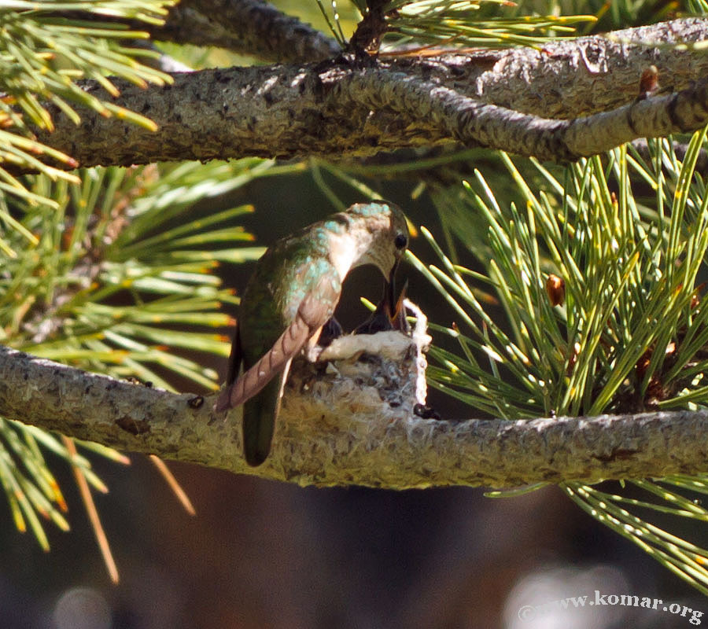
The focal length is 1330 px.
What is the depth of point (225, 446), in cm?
29.2
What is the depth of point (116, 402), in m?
0.29
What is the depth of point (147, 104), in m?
0.30
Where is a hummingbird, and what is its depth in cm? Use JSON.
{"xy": [301, 307], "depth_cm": 34.1}
